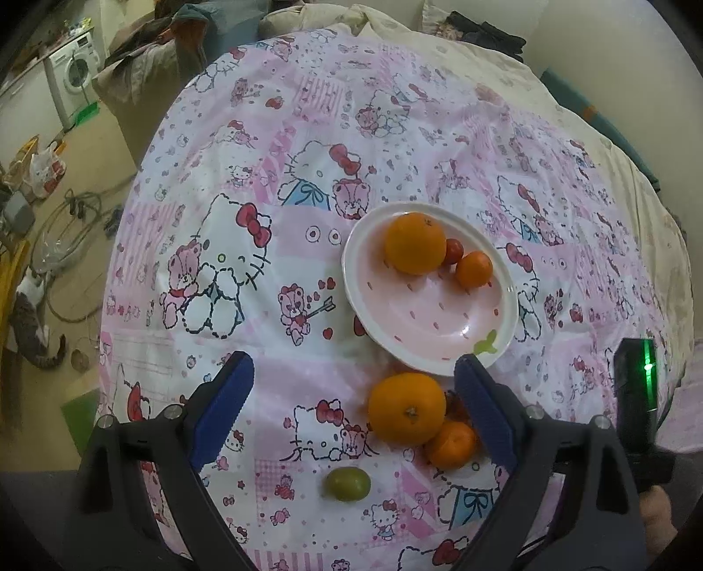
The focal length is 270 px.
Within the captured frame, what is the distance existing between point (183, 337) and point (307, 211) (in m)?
0.17

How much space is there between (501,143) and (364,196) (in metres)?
0.36

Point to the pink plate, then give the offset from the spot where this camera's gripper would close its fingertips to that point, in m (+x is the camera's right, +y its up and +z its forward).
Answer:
(440, 326), offset (0.088, -0.009, 0.129)

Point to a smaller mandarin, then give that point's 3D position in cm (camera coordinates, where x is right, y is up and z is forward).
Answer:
(452, 443), at (8.0, -12.9, 17.9)

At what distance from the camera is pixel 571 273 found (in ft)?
1.05

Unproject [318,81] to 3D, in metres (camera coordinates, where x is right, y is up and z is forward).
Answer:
(-0.062, 0.362, 0.389)

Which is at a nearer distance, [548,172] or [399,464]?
[399,464]

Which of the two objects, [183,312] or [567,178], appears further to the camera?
[567,178]

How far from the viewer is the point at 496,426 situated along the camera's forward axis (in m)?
0.07

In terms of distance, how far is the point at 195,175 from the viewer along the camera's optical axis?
0.26 m

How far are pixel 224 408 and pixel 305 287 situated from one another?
0.544ft

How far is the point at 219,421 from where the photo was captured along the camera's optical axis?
7.4cm

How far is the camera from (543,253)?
0.33m

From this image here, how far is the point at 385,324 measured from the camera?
0.24 meters

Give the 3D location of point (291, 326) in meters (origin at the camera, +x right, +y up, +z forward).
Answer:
(-0.052, -0.037, 0.221)

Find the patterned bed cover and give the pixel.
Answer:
(271,146)

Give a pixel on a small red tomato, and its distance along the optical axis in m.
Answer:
(454, 251), 0.278 m

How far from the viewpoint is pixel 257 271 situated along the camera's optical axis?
0.743ft

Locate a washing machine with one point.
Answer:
[72,73]

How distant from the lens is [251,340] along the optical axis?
20.2 cm

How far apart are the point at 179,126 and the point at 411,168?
0.32 m

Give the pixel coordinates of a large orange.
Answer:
[407,408]

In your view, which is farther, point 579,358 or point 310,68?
point 310,68
